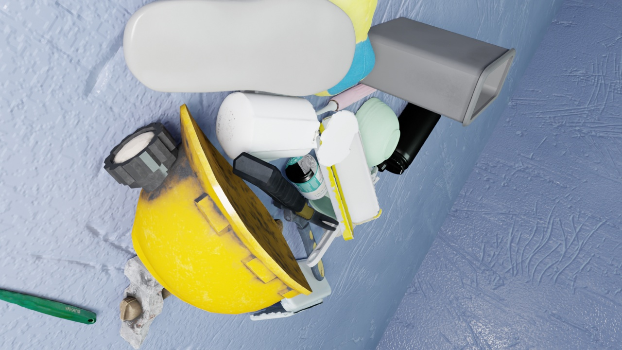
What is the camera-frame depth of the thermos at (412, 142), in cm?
107.9
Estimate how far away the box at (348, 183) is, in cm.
77.3
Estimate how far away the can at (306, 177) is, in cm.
76.3
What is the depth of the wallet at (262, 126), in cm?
60.8
